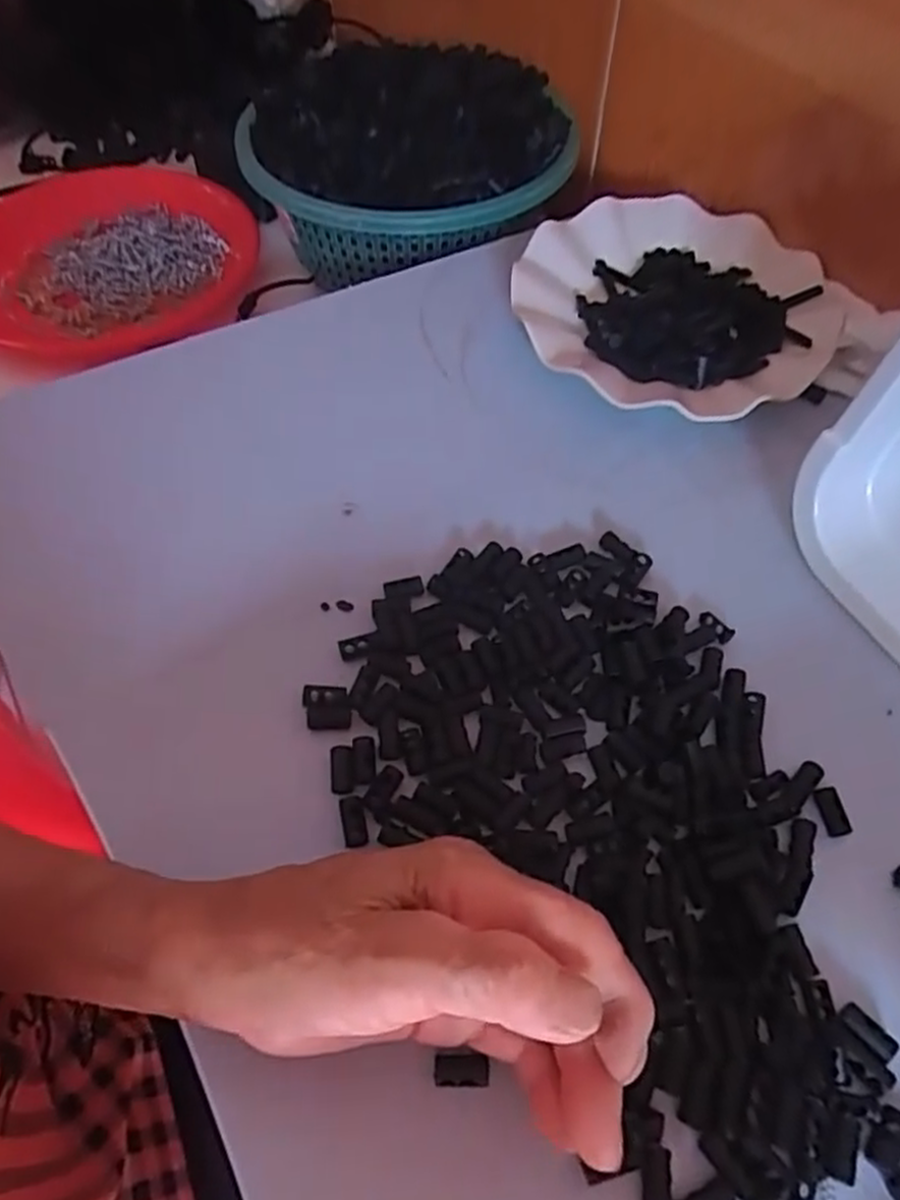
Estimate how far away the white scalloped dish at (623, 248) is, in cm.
44.1
